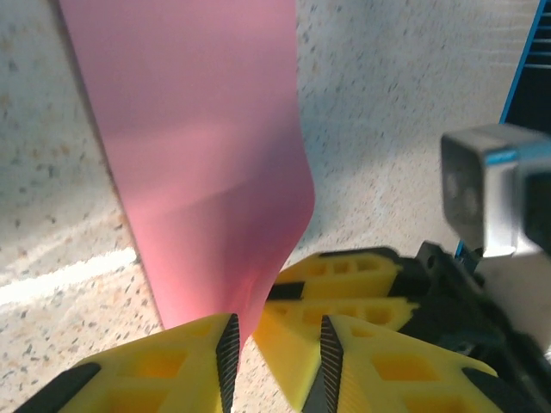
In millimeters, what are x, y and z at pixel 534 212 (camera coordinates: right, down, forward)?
(80, 2, 102)

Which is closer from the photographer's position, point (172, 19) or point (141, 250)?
point (172, 19)

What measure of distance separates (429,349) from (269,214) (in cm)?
11.9

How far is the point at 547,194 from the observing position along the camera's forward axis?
0.323 ft

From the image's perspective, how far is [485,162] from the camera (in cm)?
10.6

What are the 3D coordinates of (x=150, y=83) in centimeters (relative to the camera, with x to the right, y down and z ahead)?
(-4.2, -4.1, 11.1)

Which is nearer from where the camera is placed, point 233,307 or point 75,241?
point 75,241

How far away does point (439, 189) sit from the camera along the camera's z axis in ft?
1.30

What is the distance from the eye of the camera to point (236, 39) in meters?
0.13

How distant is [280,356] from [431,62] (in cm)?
25.3

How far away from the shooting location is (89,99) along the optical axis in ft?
0.33

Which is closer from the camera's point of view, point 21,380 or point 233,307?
point 21,380

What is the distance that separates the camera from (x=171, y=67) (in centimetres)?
11.4

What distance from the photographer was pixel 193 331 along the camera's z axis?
0.253 ft

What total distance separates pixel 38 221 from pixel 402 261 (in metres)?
0.14

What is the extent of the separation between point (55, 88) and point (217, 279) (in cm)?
10.6

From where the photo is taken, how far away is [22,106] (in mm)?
88

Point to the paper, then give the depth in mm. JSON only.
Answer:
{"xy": [198, 129], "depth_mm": 130}
